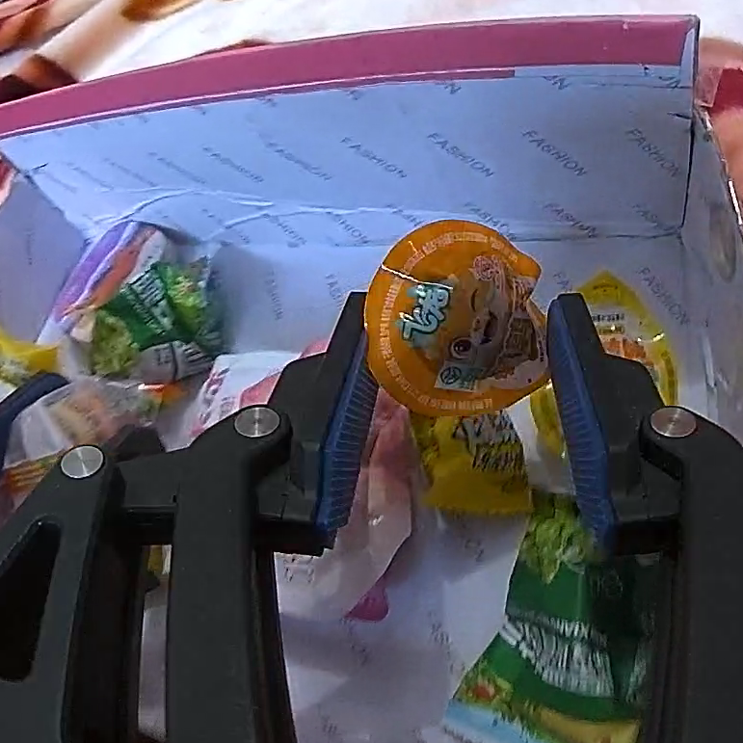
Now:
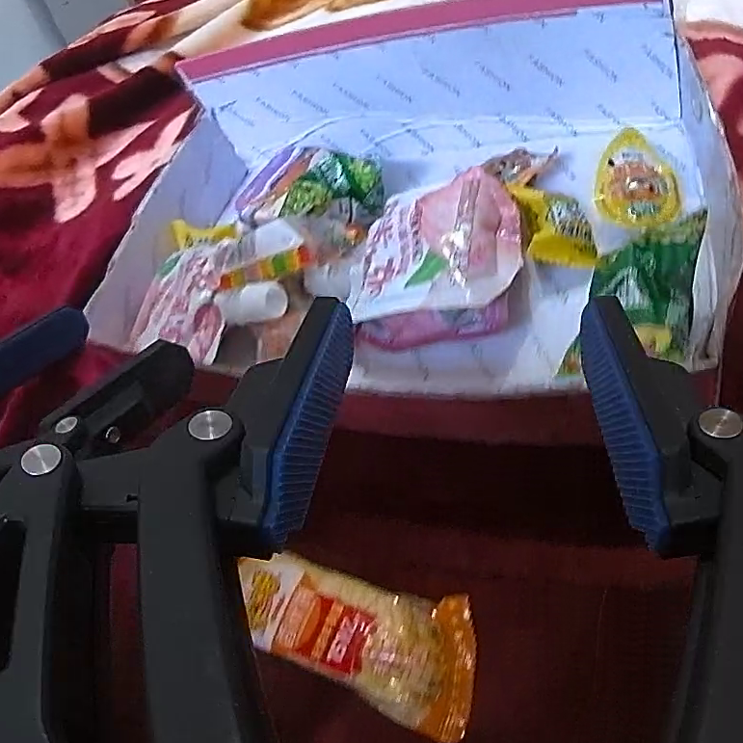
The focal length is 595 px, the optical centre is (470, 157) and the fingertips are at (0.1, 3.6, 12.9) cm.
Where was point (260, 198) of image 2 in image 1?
[80, 304]
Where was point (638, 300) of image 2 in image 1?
[587, 667]
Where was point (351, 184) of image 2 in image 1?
[173, 320]
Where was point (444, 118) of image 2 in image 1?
[313, 204]
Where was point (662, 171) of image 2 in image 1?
[652, 346]
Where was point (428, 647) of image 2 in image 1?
out of view
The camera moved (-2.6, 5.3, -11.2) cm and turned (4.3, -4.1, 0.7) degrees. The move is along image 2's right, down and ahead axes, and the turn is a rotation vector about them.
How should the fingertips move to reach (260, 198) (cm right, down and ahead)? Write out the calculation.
Match in image 1: (80, 304)
Lens distortion: too large to triangulate
Estimated depth ≈ 31.3 cm
Right of the camera ≈ -11.6 cm
Down from the camera ≈ 2.2 cm
Offset = (right, down, depth) − fingertips = (-11.6, 2.2, 31.3) − (0.1, 3.6, 12.9) = (-11.7, -1.4, 18.4) cm
Would closing now pinch that exact spot? no
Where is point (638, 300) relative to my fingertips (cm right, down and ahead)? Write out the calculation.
Match in image 1: (587, 667)
Lens distortion: too large to triangulate
Estimated depth ≈ 17.7 cm
Right of the camera ≈ 5.3 cm
Down from the camera ≈ 4.5 cm
Offset = (right, down, depth) − fingertips = (5.3, 4.5, 17.7) − (0.1, 3.6, 12.9) = (5.2, 0.9, 4.8) cm
Would closing now pinch that exact spot? no
